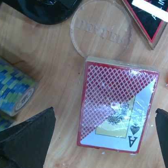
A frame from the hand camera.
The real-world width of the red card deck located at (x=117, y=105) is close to 6.3 centimetres.
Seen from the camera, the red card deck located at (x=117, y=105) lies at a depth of 16.3 centimetres.
